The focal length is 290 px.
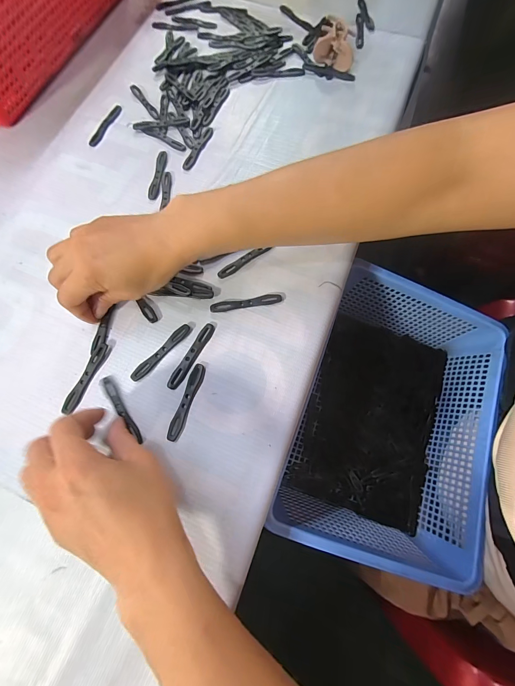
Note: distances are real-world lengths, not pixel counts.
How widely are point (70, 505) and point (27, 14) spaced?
51.9 centimetres

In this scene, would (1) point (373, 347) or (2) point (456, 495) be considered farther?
(1) point (373, 347)

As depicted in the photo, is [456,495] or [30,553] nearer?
[30,553]

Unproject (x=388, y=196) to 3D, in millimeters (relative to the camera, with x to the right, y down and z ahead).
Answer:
(92, -103, 208)

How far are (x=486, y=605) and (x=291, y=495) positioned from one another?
242 millimetres

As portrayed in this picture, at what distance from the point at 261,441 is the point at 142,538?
111mm

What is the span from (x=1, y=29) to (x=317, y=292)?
443mm

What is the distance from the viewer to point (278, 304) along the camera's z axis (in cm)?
28.8

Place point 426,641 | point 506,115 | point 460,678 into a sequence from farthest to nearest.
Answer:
1. point 426,641
2. point 460,678
3. point 506,115

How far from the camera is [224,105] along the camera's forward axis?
1.221 feet

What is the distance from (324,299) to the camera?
288mm

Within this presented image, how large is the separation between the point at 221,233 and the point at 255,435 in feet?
0.546

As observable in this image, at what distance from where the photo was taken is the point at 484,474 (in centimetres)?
32.4

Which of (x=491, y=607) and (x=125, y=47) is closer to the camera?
(x=491, y=607)

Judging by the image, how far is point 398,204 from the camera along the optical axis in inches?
8.35

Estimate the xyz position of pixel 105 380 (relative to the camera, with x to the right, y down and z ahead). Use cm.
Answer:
(-13.9, 3.4, 26.8)

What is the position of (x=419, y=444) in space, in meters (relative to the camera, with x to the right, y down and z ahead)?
(0.216, 0.135, 0.393)

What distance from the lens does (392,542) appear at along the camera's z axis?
0.332 meters

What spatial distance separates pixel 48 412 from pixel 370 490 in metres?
0.370

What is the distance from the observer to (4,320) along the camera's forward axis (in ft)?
0.959

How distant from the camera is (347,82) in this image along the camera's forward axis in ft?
1.245

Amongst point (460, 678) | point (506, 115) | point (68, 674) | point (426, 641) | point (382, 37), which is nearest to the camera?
point (506, 115)

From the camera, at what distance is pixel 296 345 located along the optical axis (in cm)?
27.5
